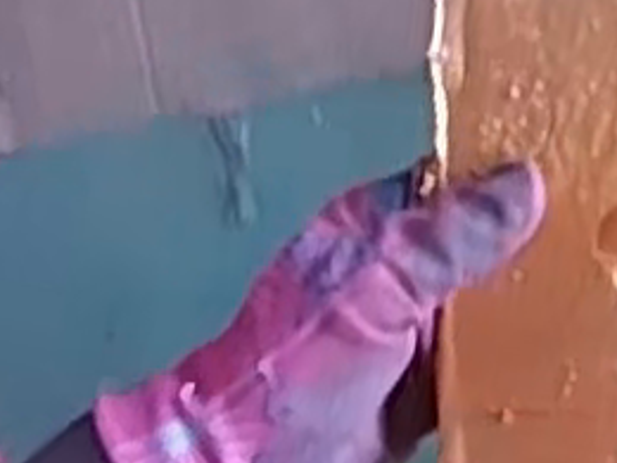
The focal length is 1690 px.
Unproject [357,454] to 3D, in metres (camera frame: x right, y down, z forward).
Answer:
(0.013, 0.059, 0.447)

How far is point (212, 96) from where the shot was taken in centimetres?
137.4

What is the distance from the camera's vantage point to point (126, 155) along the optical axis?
1.385 metres

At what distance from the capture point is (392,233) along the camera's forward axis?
1.412ft

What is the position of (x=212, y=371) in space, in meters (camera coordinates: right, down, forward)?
(-0.024, 0.036, 0.437)

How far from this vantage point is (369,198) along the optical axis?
0.453 meters

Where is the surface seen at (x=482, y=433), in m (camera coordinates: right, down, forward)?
(0.046, 0.053, 0.445)

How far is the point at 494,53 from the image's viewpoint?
44.2cm

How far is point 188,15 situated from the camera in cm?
138.4

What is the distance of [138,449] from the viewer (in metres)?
0.428

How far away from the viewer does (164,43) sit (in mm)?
1387

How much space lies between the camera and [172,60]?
4.549 feet

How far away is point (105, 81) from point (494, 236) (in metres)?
0.993
